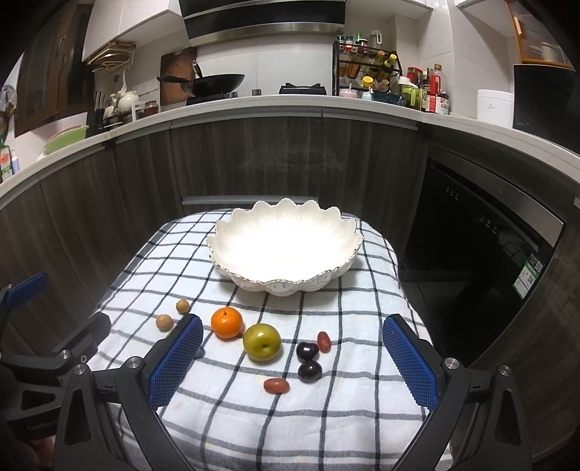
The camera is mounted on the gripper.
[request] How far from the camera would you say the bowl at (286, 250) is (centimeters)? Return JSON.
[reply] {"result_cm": 46.8}
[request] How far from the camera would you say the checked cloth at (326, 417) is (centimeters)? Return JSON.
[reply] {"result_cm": 19.5}
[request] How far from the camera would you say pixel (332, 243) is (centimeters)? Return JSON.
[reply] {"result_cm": 45.7}
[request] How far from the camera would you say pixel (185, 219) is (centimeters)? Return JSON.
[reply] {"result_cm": 59.2}
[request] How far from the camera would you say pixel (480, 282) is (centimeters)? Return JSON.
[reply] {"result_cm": 40.7}
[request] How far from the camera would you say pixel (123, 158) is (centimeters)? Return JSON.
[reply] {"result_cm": 76.5}
